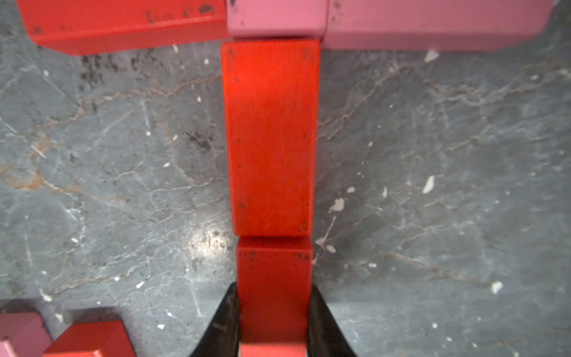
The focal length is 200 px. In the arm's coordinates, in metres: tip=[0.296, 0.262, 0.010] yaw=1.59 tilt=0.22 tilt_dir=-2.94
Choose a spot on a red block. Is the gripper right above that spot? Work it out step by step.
Red block: pixel (274, 271)
Spot straight below the gripper: (276, 293)
Offset right in the picture ≈ -0.001 m
Offset up in the picture ≈ 0.020 m
Picture right, in the arm's axes = (cos(yaw), sin(yaw)) = (cos(1.59), sin(1.59)) = (-0.019, 1.000)
Picture up, in the arm's axes = (-sin(yaw), cos(yaw)) = (-1.000, -0.019)
Move = offset right · picture right + offset up · picture up = -0.001 · (-0.019, 1.000) + 0.020 · (-1.000, -0.019) = (-0.020, -0.001) m
Goal = tip + move = (0.296, 0.262) + (-0.020, -0.001) = (0.276, 0.261) m
Length of the move = √((-0.020)² + (-0.001)²) = 0.02002 m
Lined up (within 0.02 m)? 0.02002 ≥ 0.02, so no
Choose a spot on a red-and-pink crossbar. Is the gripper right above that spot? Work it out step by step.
Red-and-pink crossbar: pixel (278, 15)
Spot straight below the gripper: (276, 293)
Offset right in the picture ≈ 0.000 m
Offset up in the picture ≈ 0.100 m
Picture right, in the arm's axes = (cos(yaw), sin(yaw)) = (cos(1.59), sin(1.59)) = (-0.019, 1.000)
Picture up, in the arm's axes = (-sin(yaw), cos(yaw)) = (-1.000, -0.019)
Move = offset right · picture right + offset up · picture up = 0.000 · (-0.019, 1.000) + 0.100 · (-1.000, -0.019) = (-0.100, -0.002) m
Goal = tip + move = (0.296, 0.262) + (-0.100, -0.002) = (0.196, 0.260) m
Length of the move = √((-0.100)² + (-0.002)²) = 0.100 m
Lined up (within 0.02 m)? 0.100 ≥ 0.02, so no
